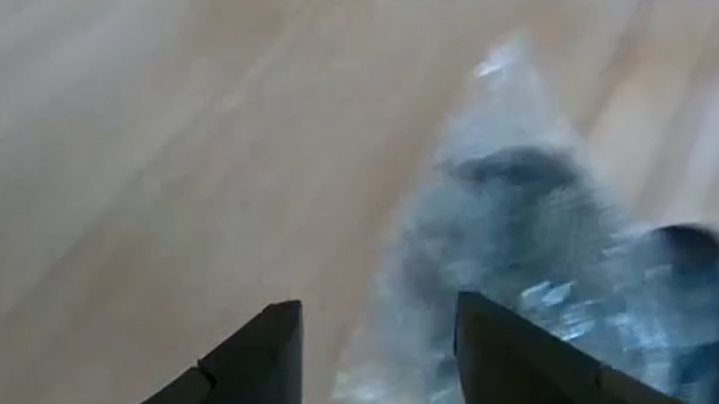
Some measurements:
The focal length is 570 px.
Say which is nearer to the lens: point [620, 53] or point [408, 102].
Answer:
Point [408, 102], by the look of it.
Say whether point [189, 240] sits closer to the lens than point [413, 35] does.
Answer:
Yes
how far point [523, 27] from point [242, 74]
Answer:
approx 10.1 centimetres
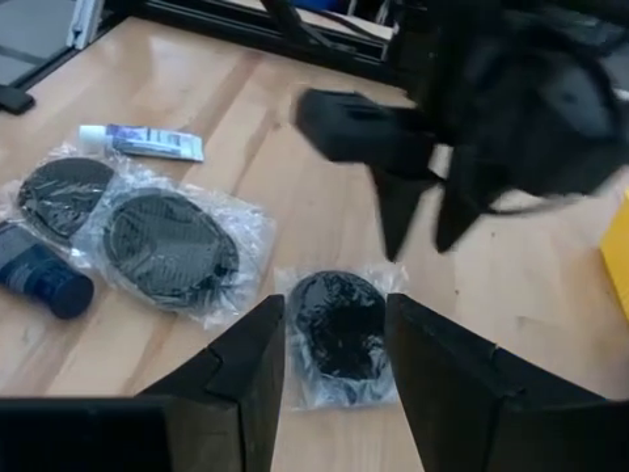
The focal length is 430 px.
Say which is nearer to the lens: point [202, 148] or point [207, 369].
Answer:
Point [207, 369], by the look of it.
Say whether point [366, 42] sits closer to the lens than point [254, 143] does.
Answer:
No
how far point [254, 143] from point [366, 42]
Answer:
approx 26.0 centimetres
